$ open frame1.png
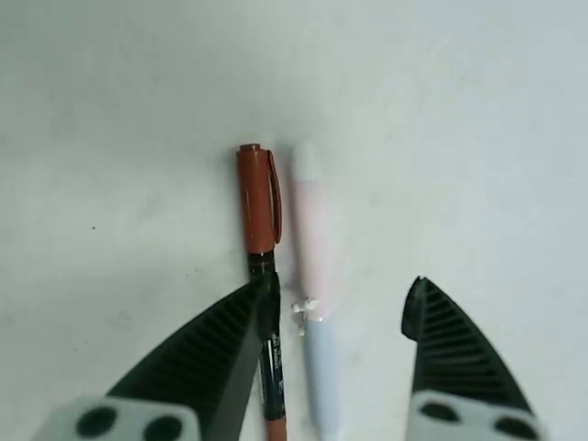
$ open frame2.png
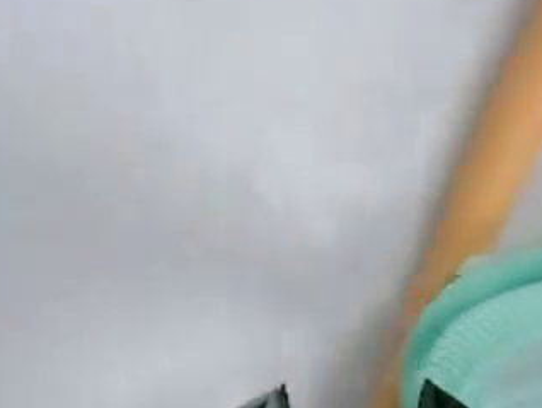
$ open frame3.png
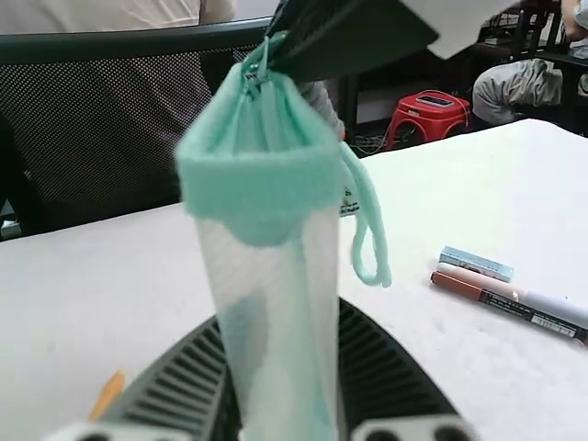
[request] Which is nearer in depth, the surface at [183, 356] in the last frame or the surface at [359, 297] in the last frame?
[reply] the surface at [183, 356] in the last frame
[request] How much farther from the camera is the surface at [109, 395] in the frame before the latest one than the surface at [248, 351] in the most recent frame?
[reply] 4.1 cm
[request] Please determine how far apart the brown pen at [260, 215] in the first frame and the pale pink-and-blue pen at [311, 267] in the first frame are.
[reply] 3.4 cm
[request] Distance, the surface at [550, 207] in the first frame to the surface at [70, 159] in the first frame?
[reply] 20.8 cm
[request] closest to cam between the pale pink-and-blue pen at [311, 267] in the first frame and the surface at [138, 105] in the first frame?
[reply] the surface at [138, 105] in the first frame
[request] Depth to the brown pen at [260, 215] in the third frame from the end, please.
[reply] 16.7 cm
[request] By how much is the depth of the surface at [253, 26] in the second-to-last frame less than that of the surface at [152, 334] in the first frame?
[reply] 4.0 cm
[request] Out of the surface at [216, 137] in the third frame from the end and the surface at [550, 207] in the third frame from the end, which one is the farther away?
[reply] the surface at [550, 207] in the third frame from the end
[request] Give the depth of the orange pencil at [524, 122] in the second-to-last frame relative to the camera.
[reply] 13.9 cm
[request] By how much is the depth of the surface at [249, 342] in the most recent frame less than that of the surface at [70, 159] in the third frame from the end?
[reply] 3.5 cm
